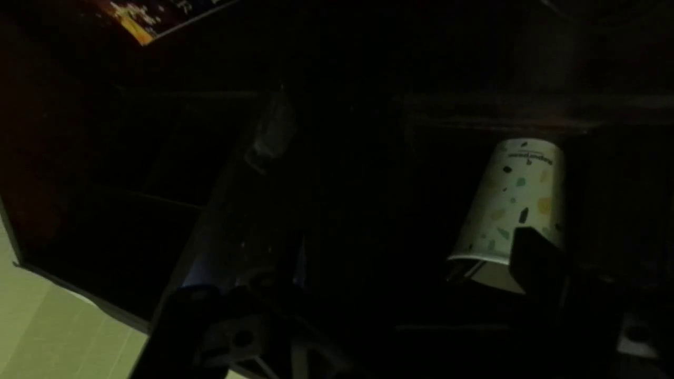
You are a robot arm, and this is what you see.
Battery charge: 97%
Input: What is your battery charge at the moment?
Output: 97%
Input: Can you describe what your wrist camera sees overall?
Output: The view is very dim, with dark surfaces filling most of it and dark gripper parts along the bottom edge. A pale paper cup with colourful speckles stands out on the right, and part of a glossy printed item shows at the top left. A lighter, tiled-looking floor is visible in the bottom left corner.
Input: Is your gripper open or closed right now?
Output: Your gripper looks open, with its two dark fingers apart.
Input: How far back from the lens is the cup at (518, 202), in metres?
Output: Looks like 0.291 m.
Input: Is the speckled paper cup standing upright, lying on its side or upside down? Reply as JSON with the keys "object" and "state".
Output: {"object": "paper cup", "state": "upside down"}
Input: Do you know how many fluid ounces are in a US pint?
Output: 16 US fluid ounces
